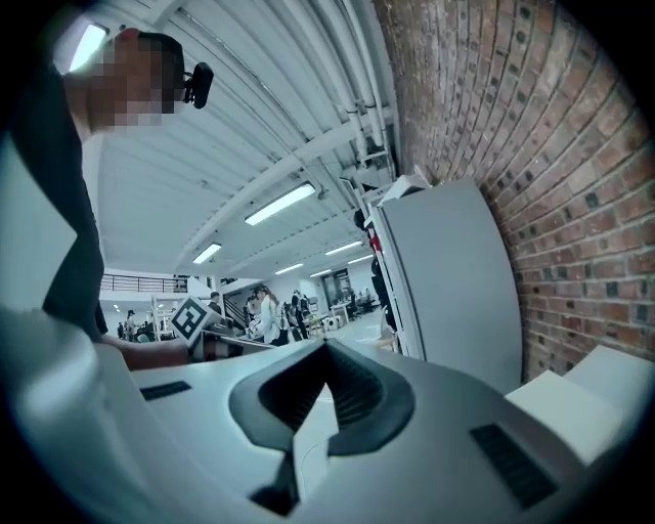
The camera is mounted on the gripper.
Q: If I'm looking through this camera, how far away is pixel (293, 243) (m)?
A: 4.013 meters.
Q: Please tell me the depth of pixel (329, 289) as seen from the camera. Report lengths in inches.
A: 171.2 inches.
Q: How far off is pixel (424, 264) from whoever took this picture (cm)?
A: 59.6 centimeters.
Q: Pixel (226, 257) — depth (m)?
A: 3.860 meters.
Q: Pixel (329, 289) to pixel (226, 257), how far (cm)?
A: 306.1 centimeters.
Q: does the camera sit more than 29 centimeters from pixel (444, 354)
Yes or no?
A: Yes.
